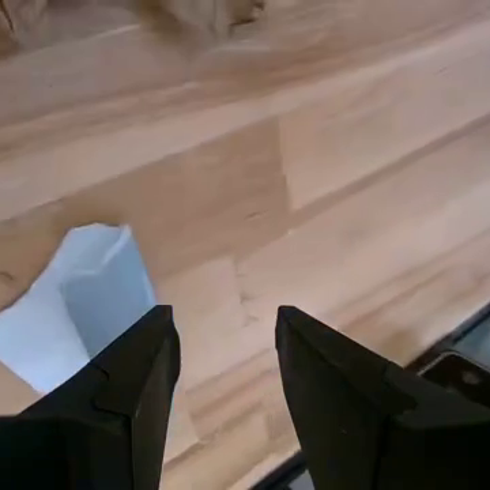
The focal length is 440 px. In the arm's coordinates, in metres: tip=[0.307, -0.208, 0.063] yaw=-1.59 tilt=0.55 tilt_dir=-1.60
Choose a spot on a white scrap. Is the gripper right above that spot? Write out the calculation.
White scrap: at (70, 306)
Going straight down, the gripper lands at: (130, 253)
Error right in the picture ≈ -0.023 m
Error up in the picture ≈ -0.015 m
Picture right, in the arm's axes = (cos(yaw), sin(yaw)) = (cos(-1.59), sin(-1.59)) = (-0.019, -1.000)
Picture up, in the arm's axes = (-sin(yaw), cos(yaw)) = (1.000, -0.019)
Move = error right * picture right + error up * picture up = -0.023 * (-0.019, -1.000) + (-0.015) * (1.000, -0.019) = (-0.015, 0.023) m
Goal = tip + move = (0.307, -0.208) + (-0.015, 0.023) = (0.292, -0.185) m
Length of the move = sqrt((-0.015)^2 + 0.023^2) = 0.027 m
Lined up (within 0.02 m)? 0.027 >= 0.02, so no
